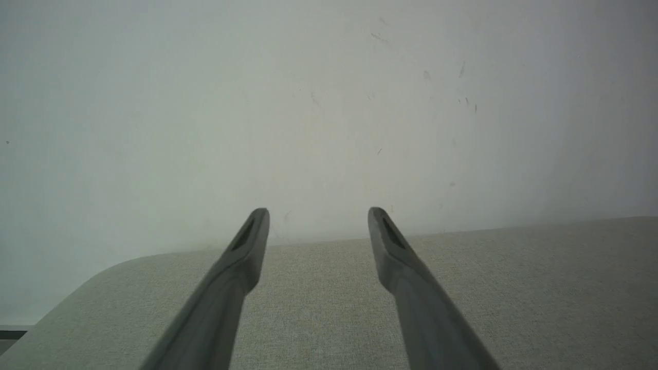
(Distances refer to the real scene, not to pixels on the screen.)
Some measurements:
Q1. Length of the straight line joining point (x=362, y=272) and point (x=409, y=119)?
A1. around 297 mm

Q2. Which has the larger depth value, point (x=362, y=272) or point (x=94, y=270)?
A2. point (x=94, y=270)

Q3. distance from camera to point (x=129, y=86)?
A3. around 427 mm

Q4. Give me the depth of point (x=64, y=214).
A4. around 516 mm

Q5. Give an estimate of the distance between point (x=64, y=214) and point (x=94, y=270).
A5. around 156 mm

Q6. How far does point (x=530, y=184) lie from the point of view of this shot?
A6. around 556 mm

